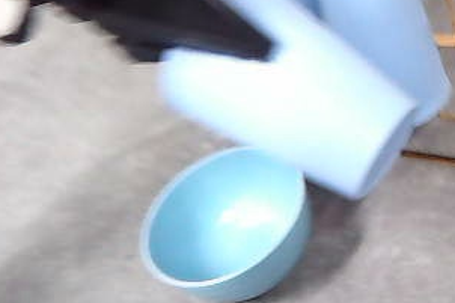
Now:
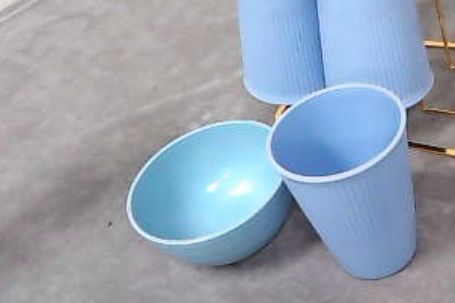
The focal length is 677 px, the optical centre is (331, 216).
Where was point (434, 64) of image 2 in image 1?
[449, 65]
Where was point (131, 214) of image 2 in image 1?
[148, 254]
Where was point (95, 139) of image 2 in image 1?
[109, 165]
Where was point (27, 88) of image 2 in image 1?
[38, 112]
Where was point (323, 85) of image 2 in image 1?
hidden
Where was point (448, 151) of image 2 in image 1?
out of view
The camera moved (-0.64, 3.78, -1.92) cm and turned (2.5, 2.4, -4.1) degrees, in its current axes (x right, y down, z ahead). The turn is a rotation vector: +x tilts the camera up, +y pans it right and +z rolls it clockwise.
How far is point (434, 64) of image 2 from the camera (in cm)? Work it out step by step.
Match in image 1: (449, 65)
Lens distortion: small
With the camera's turn undone = (449, 65) rotated by (-2.5, -2.4, 4.1) degrees = (428, 104)
Parallax in y = 104 - 64 = 40 px
Pixels from centre = 104 - 216 = -112 px
Depth = (focal length * move down - pixels from centre * move ahead) / parallax = (677 * 3.78 - (-112) * (-1.92)) / 40 = (2559.06 - 215.04) / 40 = 2344.02 / 40 = 58.6 cm
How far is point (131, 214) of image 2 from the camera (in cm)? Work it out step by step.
Match in image 1: (148, 254)
Lens distortion: small
With the camera's turn undone = (148, 254) rotated by (-2.5, -2.4, 4.1) degrees = (113, 270)
Parallax in y = 270 - 214 = 56 px
Pixels from centre = 270 - 216 = 54 px
Depth = (focal length * move down - pixels from centre * move ahead) / parallax = (677 * 3.78 - 54 * (-1.92)) / 56 = (2559.06 - (-103.68)) / 56 = 2662.74 / 56 = 47.5 cm
